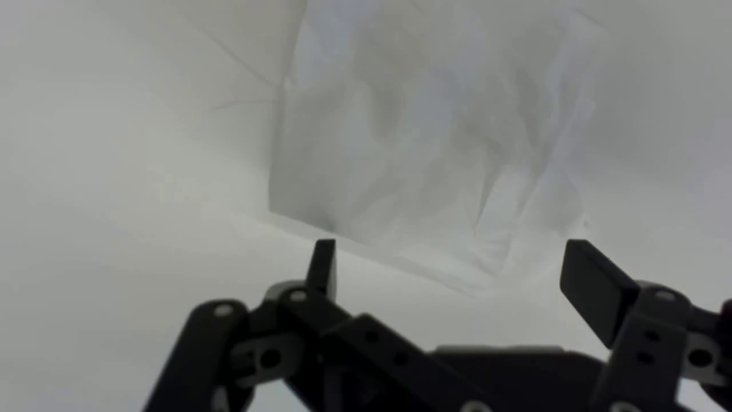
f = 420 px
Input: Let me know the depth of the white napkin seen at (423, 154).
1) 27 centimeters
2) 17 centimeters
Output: 2
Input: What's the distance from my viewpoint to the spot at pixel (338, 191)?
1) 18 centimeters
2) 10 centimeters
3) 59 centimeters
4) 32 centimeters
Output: 1
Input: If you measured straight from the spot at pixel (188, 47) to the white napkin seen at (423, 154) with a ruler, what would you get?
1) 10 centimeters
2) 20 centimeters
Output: 1
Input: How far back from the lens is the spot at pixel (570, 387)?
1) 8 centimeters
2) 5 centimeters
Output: 1
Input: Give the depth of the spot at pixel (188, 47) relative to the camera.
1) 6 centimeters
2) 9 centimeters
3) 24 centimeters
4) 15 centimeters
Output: 4
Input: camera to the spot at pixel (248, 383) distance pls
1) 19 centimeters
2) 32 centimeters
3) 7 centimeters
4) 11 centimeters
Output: 4
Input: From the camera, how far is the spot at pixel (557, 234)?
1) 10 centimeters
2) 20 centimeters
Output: 2
